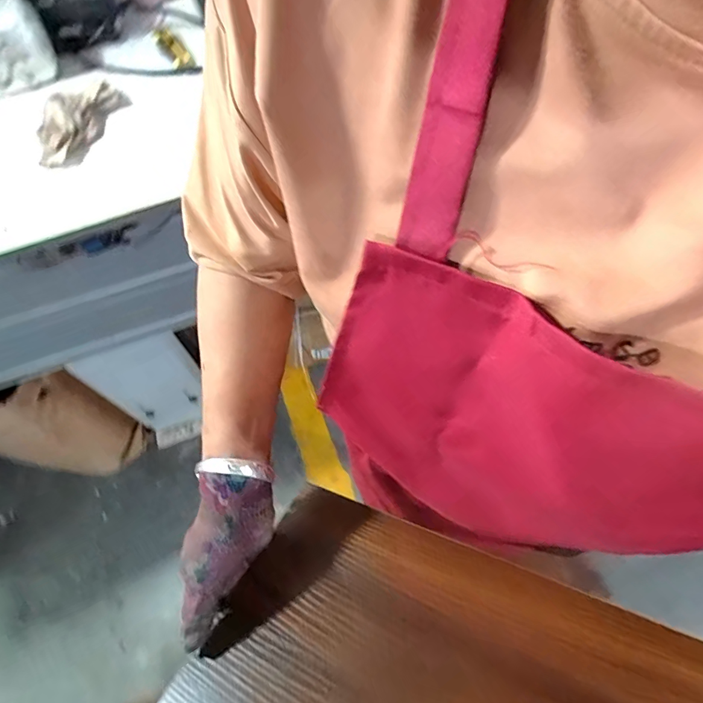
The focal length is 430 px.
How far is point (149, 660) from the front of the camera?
111.4cm

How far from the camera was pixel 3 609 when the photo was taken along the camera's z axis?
1273mm

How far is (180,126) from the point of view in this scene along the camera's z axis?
0.96 metres

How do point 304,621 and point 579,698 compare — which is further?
point 304,621

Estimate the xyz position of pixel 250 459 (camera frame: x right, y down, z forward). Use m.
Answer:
(-0.080, 0.085, 0.335)

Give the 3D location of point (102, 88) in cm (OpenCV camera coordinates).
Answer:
(-44.2, -46.5, 76.0)

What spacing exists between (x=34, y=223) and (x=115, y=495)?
83.7cm

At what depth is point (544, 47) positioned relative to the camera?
135 mm

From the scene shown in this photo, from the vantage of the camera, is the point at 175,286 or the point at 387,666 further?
the point at 175,286

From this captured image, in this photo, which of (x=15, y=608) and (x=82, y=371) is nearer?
(x=82, y=371)

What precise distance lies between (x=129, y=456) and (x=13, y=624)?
0.58 meters

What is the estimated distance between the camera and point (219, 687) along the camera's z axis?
11.74 inches

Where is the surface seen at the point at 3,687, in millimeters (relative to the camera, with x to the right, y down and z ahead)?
(-955, 921, 1149)

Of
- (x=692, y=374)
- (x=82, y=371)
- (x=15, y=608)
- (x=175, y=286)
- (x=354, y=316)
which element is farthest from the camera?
(x=15, y=608)

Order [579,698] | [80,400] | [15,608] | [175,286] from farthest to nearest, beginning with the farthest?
1. [15,608]
2. [80,400]
3. [175,286]
4. [579,698]

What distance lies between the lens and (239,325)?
0.33 meters

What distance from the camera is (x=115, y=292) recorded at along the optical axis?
2.598 ft

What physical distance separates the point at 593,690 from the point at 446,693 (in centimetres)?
8.9

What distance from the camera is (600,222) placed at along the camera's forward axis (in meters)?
0.15

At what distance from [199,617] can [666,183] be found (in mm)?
368

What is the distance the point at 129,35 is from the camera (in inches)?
33.68

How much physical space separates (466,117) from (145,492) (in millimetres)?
1507

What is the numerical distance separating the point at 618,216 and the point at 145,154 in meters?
0.98
